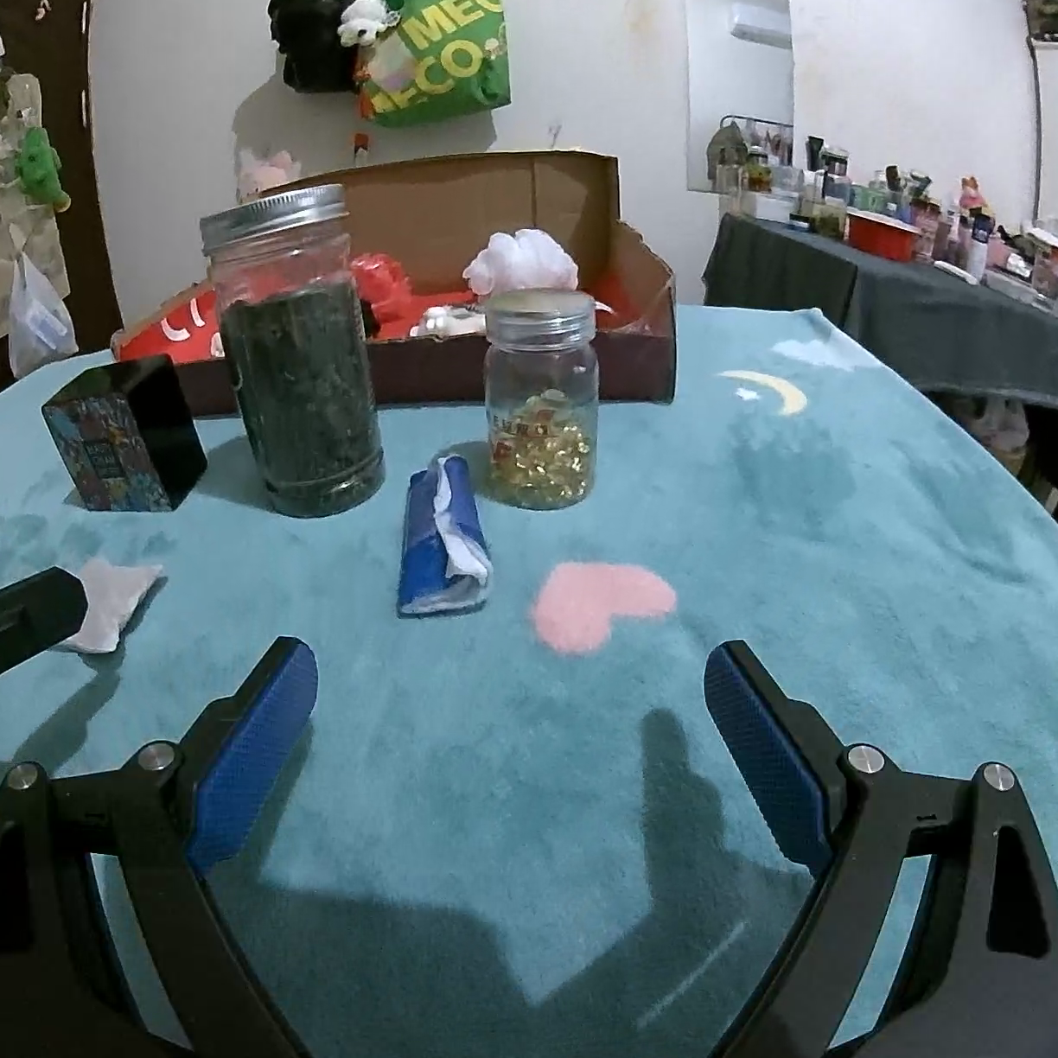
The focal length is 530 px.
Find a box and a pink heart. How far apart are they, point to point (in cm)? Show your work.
Box: pixel (432, 215), depth: about 45.3 cm
Pink heart: pixel (576, 605), depth: about 16.5 cm
Offset in the image plane: about 31.7 cm
Depth offset = 45.3 - 16.5 = 28.8 cm
Distance = sqrt(offset in the image plane^2 + depth offset^2) = sqrt(31.7^2 + 28.8^2) = 42.8 cm
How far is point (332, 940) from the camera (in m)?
0.08
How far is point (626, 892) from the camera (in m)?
0.09
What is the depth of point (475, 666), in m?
0.15
